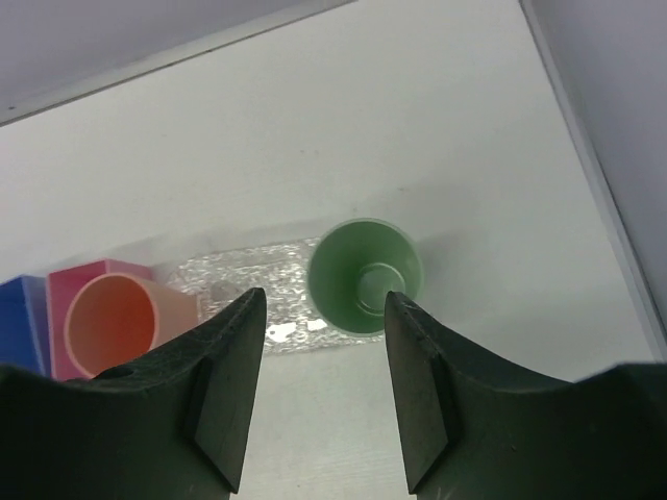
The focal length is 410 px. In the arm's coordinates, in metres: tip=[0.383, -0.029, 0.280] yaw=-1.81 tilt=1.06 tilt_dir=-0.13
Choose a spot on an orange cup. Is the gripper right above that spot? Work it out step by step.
Orange cup: at (110, 323)
Where the gripper would land: (380, 314)
Error right in the picture: about -0.240 m
Error up in the picture: about -0.009 m
Picture right, in the arm's axes = (cos(yaw), sin(yaw)) = (cos(-1.81), sin(-1.81)) = (-0.237, -0.972)
Picture up, in the arm's axes = (-sin(yaw), cos(yaw)) = (0.972, -0.237)
Move = error right * picture right + error up * picture up = -0.240 * (-0.237, -0.972) + (-0.009) * (0.972, -0.237) = (0.048, 0.235) m
Target = tip + move = (0.383, -0.029) + (0.048, 0.235) = (0.431, 0.206) m
Length of the move = sqrt(0.048^2 + 0.235^2) = 0.240 m
Lined up (within 0.02 m)? 0.240 >= 0.02, so no
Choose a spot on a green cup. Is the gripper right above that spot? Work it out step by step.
Green cup: at (365, 273)
Where the gripper would land: (380, 314)
Error right in the picture: about -0.013 m
Error up in the picture: about 0.042 m
Picture right, in the arm's axes = (cos(yaw), sin(yaw)) = (cos(-1.81), sin(-1.81)) = (-0.237, -0.972)
Picture up, in the arm's axes = (-sin(yaw), cos(yaw)) = (0.972, -0.237)
Move = error right * picture right + error up * picture up = -0.013 * (-0.237, -0.972) + 0.042 * (0.972, -0.237) = (0.044, 0.003) m
Target = tip + move = (0.383, -0.029) + (0.044, 0.003) = (0.427, -0.026) m
Length of the move = sqrt(0.044^2 + 0.003^2) = 0.044 m
Lined up (within 0.02 m)? 0.044 >= 0.02, so no
